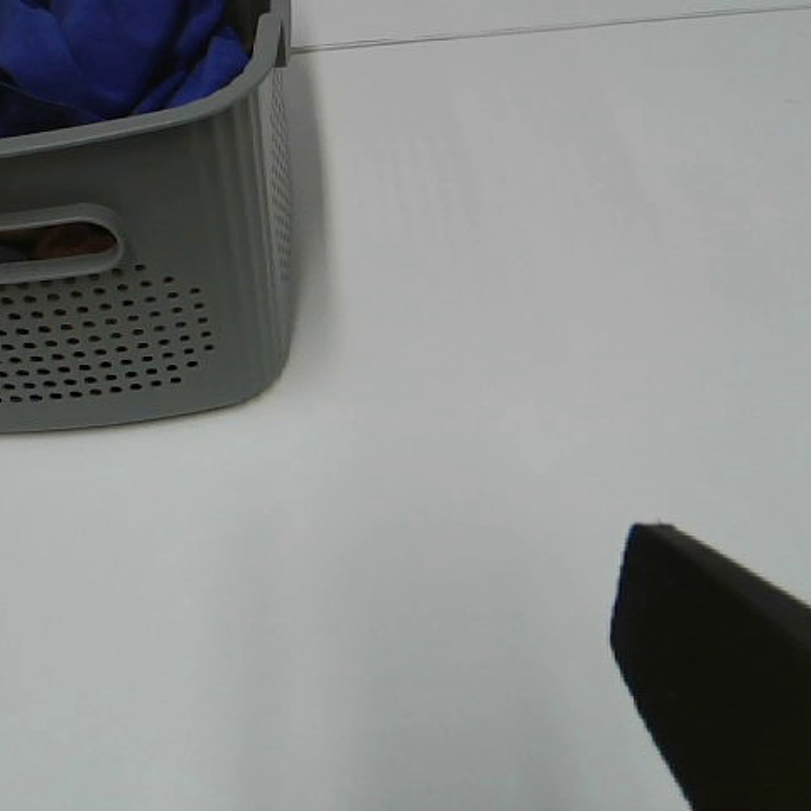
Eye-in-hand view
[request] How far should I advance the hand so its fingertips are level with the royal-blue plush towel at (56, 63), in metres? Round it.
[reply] 0.43 m
